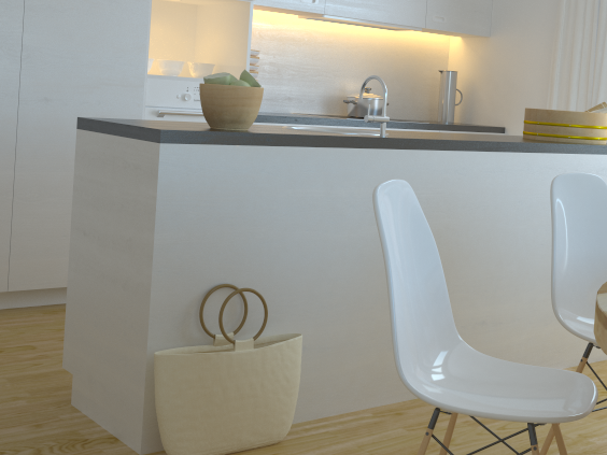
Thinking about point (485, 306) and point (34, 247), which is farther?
point (34, 247)

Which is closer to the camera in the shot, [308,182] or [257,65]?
[308,182]

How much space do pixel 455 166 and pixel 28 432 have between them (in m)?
1.68

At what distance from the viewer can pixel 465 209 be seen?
3.54 m

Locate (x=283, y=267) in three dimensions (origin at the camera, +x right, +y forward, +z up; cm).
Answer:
(-6, 310, -13)

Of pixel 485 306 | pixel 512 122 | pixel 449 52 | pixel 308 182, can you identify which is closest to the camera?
pixel 308 182

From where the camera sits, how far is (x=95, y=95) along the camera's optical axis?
4.54 metres

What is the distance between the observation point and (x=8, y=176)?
4372 mm

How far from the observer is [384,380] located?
11.2ft

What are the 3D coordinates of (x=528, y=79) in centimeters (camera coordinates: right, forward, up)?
(146, 602, 96)

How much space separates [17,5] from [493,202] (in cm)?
227

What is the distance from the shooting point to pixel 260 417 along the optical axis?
9.70 feet

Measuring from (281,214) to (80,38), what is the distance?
6.19ft

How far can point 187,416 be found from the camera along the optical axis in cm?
282

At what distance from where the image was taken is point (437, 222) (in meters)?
3.47

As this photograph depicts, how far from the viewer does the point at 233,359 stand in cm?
286

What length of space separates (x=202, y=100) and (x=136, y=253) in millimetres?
523

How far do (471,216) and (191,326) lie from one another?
1.20 m

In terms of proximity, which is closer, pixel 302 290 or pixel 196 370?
pixel 196 370

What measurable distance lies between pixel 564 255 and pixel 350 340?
87 centimetres

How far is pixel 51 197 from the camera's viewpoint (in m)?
4.50

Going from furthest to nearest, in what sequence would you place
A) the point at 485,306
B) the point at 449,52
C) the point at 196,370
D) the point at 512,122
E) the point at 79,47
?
the point at 449,52 > the point at 512,122 > the point at 79,47 > the point at 485,306 > the point at 196,370

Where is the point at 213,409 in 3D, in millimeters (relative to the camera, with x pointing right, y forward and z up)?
(-255, 2850, -520)
